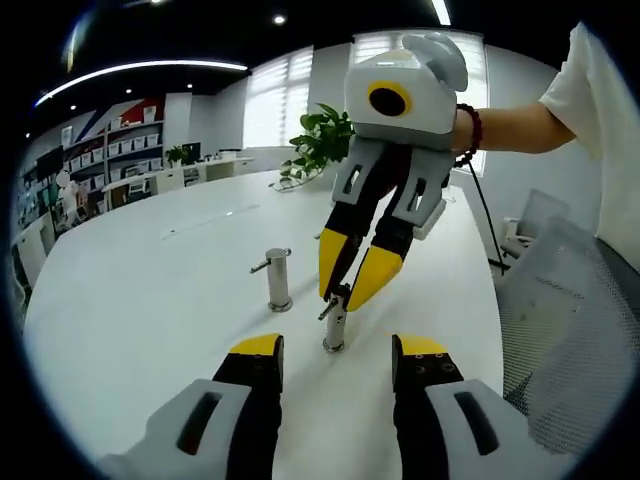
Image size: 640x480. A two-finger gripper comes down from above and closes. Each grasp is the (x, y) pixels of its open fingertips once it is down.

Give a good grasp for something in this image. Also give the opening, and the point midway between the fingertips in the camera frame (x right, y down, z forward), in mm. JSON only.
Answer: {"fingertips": [[309, 325], [354, 337]], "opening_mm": 37, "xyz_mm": [-2, 68, 155]}

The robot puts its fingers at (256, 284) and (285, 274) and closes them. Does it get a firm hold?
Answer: No

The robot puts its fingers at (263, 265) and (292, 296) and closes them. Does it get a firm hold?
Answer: Yes

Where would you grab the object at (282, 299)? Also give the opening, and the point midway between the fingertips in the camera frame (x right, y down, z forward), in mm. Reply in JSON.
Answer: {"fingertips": [[261, 277], [293, 282]], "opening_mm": 33, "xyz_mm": [-57, 36, 202]}

